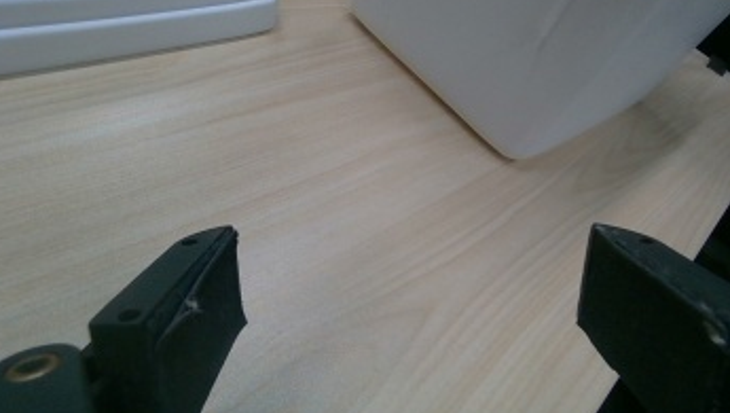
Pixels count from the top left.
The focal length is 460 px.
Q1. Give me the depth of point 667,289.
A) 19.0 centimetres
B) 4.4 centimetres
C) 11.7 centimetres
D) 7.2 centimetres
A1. D

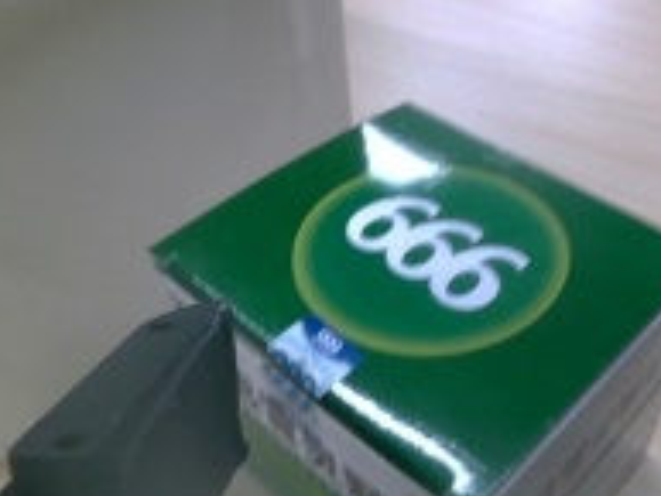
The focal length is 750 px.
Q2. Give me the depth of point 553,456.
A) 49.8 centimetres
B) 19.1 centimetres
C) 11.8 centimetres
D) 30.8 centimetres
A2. C

